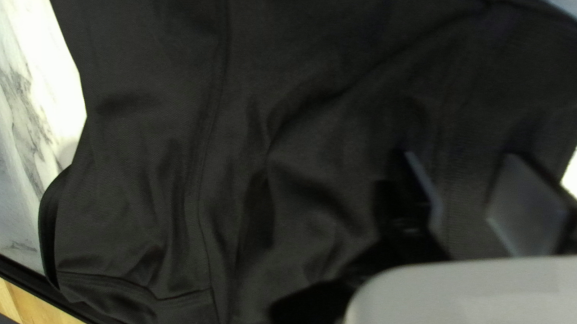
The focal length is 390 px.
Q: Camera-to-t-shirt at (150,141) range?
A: Roughly 21.7 cm from the viewpoint.
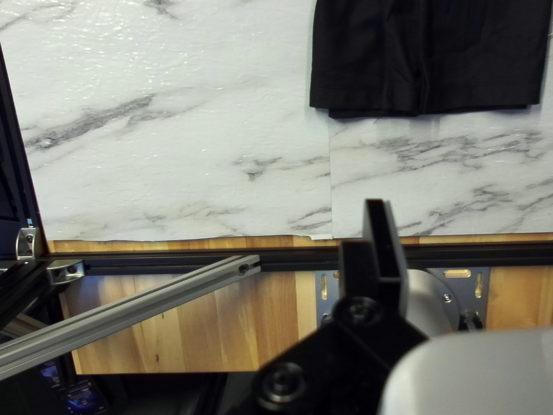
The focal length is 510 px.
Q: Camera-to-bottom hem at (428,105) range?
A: Roughly 47.1 cm from the viewpoint.
